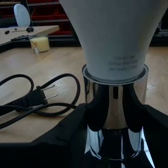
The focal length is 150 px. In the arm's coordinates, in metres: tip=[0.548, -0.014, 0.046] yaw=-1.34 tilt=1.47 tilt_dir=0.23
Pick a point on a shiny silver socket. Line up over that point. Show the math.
Shiny silver socket: at (114, 109)
Where the gripper would land: (115, 155)
Gap right in the picture: about -0.002 m
Gap up in the picture: about -0.018 m, after correcting for the viewing angle (in raw pixels, the point is above the landing spot)
Picture right, in the arm's axes = (cos(yaw), sin(yaw)) = (cos(-1.34), sin(-1.34)) = (0.229, -0.973)
Picture up, in the arm's axes = (-sin(yaw), cos(yaw)) = (0.973, 0.229)
Move = gap right * picture right + gap up * picture up = -0.002 * (0.229, -0.973) + (-0.018) * (0.973, 0.229) = (-0.018, -0.002) m
Goal = tip + move = (0.548, -0.014) + (-0.018, -0.002) = (0.530, -0.016) m
Distance to move = sqrt((-0.018)^2 + (-0.002)^2) = 0.018 m
Lined up before moving (within 0.02 m)? 0.018 < 0.02, so yes
